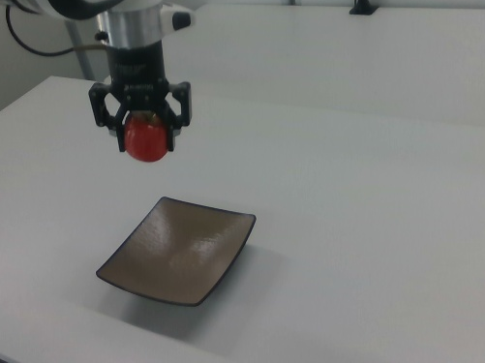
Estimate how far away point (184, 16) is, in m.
0.801
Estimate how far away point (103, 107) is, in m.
0.841
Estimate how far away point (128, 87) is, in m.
0.819
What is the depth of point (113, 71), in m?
0.791
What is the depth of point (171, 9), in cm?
78.2
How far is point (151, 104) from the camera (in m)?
0.822
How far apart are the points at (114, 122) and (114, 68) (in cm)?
9.5
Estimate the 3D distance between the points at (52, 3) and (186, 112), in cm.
25.3
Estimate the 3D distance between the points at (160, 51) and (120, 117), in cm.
11.5
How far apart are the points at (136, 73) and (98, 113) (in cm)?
10.3
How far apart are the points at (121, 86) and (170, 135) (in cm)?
9.9
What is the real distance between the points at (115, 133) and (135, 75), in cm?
11.8
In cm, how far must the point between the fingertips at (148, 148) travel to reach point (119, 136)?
4.8
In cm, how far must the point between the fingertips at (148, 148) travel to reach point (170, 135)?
4.9
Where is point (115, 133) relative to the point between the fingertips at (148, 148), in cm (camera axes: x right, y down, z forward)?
-4.6, -2.3, -1.8
